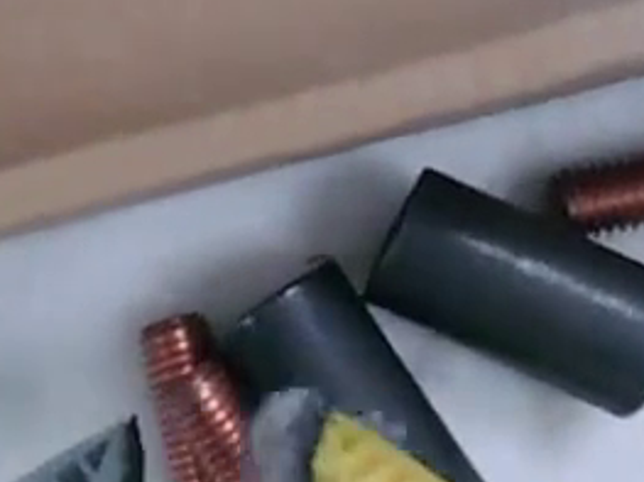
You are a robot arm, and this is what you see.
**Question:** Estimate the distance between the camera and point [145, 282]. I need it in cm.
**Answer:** 16.3 cm.

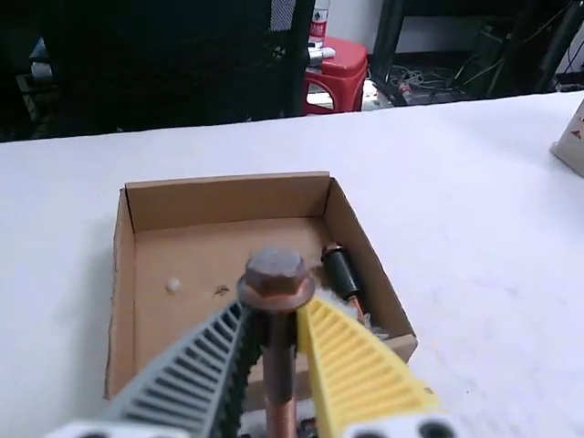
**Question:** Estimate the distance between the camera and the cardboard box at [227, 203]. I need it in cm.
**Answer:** 32.6 cm.

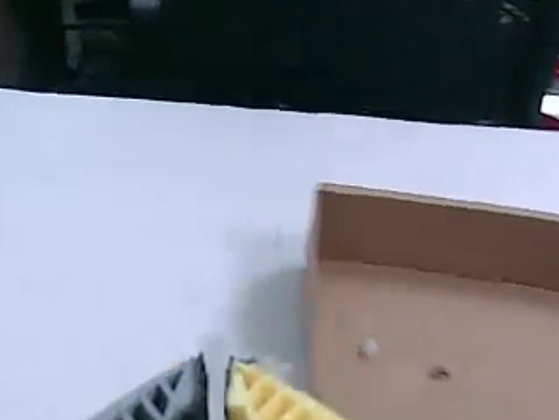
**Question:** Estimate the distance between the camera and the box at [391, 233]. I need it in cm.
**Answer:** 40.8 cm.

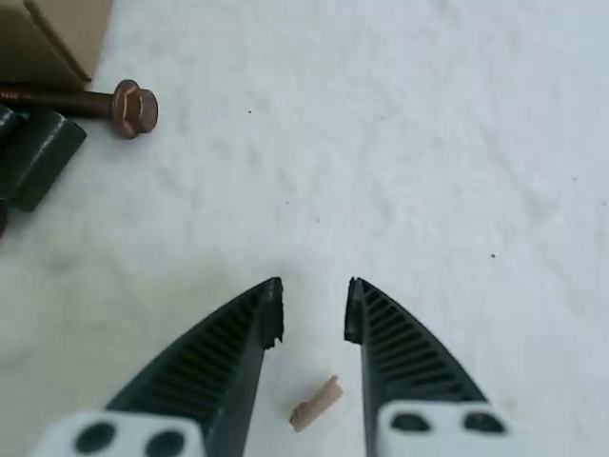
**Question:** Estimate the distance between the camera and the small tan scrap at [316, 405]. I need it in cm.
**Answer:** 14.3 cm.

